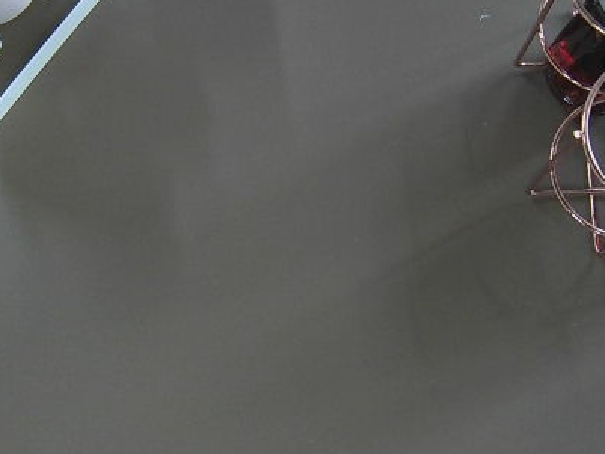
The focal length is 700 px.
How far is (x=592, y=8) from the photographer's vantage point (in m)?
0.38

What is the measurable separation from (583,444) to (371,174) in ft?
0.71

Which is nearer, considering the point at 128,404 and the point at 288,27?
the point at 128,404

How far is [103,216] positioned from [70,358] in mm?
94

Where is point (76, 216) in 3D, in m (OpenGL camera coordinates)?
(-0.149, 0.007, -0.472)

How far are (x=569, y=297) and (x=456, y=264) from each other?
0.07 meters

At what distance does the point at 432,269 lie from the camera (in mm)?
449

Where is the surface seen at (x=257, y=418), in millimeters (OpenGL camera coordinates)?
(-28, -120, -434)

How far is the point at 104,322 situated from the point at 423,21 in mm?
293

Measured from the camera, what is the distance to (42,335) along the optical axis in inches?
17.90

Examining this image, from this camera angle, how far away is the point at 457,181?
1.511ft

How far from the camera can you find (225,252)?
0.46 meters

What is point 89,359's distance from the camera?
1.474 ft

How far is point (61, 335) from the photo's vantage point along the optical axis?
45.4 centimetres

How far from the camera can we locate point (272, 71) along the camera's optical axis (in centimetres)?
48.6

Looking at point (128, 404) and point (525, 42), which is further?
point (525, 42)

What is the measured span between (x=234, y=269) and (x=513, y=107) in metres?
0.21

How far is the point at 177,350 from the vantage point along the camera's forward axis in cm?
44.7

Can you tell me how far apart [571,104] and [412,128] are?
0.10m

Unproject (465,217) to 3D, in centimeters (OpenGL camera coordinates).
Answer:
(10.6, 0.6, -45.5)

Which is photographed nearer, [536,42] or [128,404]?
[128,404]
